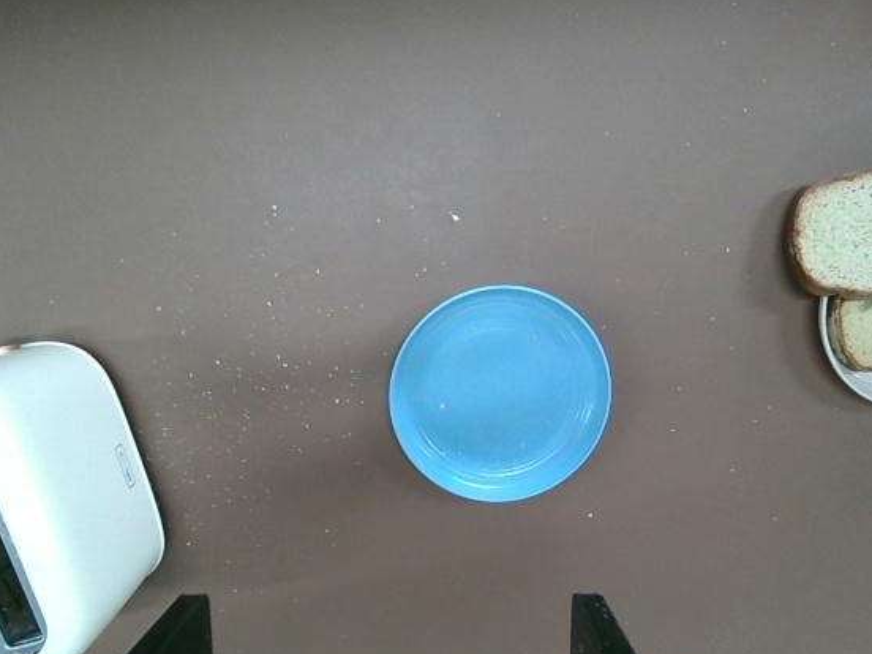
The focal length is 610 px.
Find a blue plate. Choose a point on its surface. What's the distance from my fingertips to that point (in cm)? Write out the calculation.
Where the fingertips would meet: pixel (393, 607), depth ≈ 16.4 cm
Blue plate: pixel (499, 392), depth ≈ 56.1 cm
Forward = object depth − fingertip depth = 56.1 − 16.4 = 39.7 cm
Right of the fingertips ≈ 7.3 cm
Down from the fingertips ≈ -4.7 cm
Straight-line distance = √(forward² + right² + down²) = √(39.7² + 7.3² + (-4.7)²) = 40.6 cm
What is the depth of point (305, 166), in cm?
51.6
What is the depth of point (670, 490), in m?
0.599
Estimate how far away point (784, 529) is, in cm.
61.5
